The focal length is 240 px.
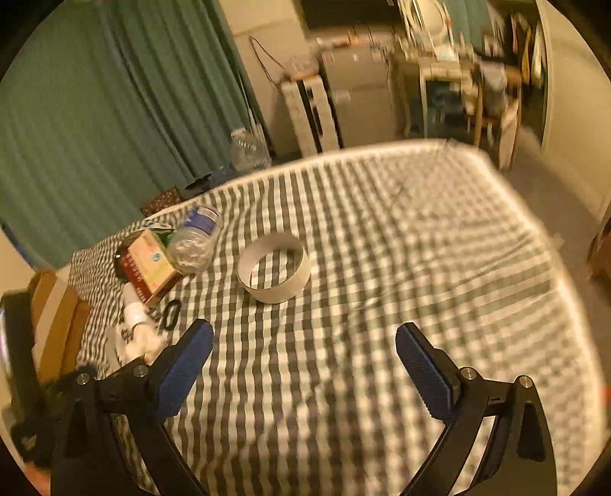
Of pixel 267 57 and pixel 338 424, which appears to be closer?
pixel 338 424

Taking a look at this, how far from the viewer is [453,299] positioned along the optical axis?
18.7cm

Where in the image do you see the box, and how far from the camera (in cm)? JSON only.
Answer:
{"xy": [151, 263], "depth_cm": 28.6}

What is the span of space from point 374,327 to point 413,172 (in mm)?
234

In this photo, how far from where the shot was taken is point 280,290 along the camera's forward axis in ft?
0.767

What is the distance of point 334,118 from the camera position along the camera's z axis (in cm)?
132.9

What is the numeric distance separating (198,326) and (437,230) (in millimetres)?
250

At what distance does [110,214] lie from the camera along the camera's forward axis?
101.8 cm

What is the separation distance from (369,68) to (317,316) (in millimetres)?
1513

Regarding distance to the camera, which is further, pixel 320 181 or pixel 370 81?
pixel 370 81

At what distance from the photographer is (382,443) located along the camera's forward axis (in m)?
0.134

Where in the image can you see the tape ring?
[273, 267]

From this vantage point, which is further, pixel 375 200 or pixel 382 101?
pixel 382 101

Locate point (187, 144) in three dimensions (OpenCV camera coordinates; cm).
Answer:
(-104.5, -97.7, 171.6)

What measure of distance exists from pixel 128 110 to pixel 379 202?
200.2 cm

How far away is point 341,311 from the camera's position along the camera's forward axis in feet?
0.711

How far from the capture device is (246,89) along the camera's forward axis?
1.441m

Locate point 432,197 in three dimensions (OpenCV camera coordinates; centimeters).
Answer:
(16.2, -7.5, 26.6)

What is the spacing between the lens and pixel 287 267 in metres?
0.270
